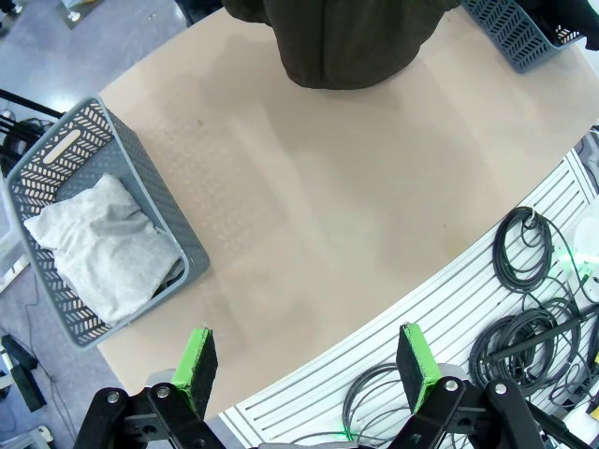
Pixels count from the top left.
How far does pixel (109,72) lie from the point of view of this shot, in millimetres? 1456 mm
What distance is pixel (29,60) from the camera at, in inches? 58.5 in
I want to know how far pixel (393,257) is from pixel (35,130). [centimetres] 195.2 cm
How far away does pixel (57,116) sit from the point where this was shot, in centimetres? 128.1 cm
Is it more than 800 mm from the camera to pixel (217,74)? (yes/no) no
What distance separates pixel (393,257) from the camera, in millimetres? 495 mm
